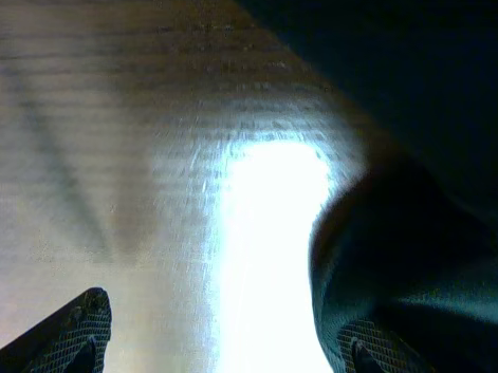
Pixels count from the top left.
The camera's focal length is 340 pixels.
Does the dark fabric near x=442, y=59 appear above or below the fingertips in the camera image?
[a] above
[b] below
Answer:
a
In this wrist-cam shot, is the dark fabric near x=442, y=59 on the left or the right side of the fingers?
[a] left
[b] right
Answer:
b
